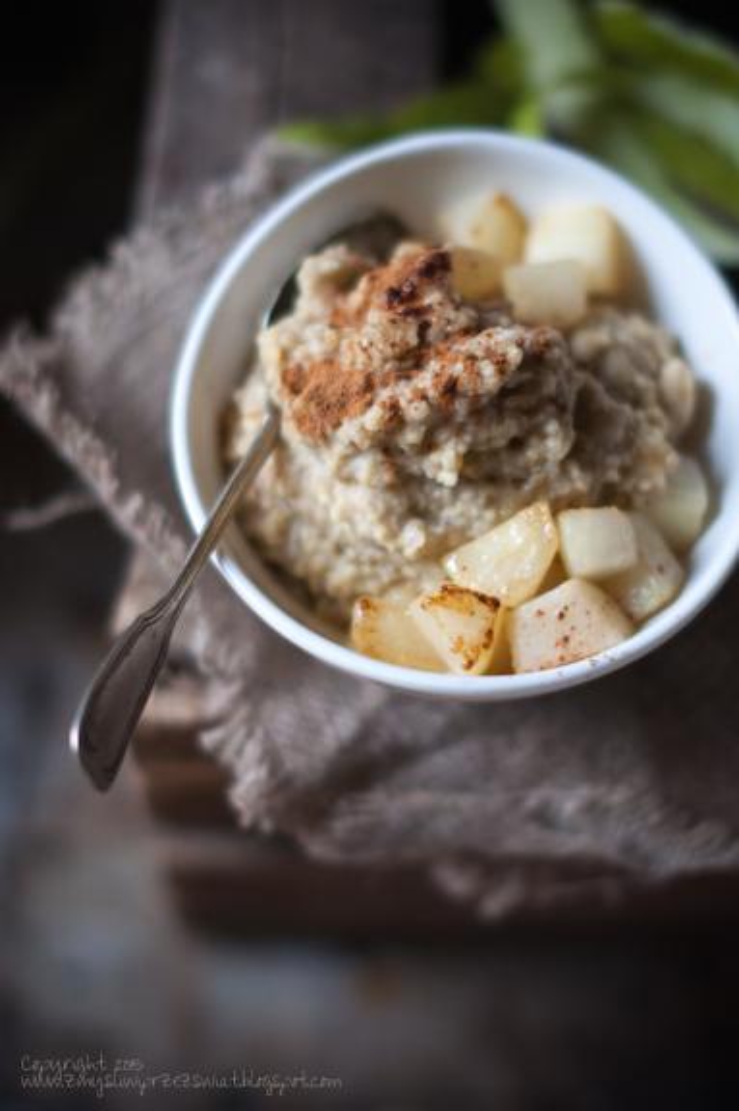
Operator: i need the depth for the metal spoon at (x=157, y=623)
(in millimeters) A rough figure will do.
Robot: 436 mm
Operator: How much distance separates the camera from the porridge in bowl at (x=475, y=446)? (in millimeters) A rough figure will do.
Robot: 435 mm
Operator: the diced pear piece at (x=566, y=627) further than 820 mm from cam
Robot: no
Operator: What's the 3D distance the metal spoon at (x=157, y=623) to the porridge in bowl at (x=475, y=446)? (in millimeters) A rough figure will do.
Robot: 87 mm
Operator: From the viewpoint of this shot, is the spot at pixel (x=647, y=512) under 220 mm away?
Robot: no
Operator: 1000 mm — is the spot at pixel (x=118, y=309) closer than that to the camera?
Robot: yes
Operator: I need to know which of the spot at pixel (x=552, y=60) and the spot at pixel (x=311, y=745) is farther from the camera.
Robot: the spot at pixel (x=552, y=60)
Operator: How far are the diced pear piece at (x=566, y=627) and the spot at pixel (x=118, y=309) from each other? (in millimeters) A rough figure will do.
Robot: 186 mm
